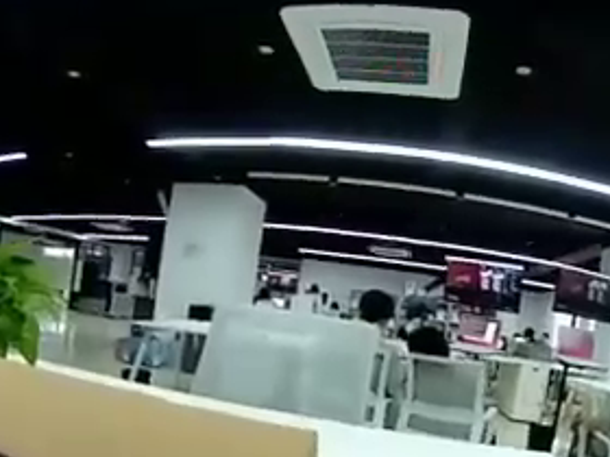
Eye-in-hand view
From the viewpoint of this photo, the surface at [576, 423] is 2.42 m away.
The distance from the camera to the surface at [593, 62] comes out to 2.29 m.
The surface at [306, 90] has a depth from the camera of 3.36 m.
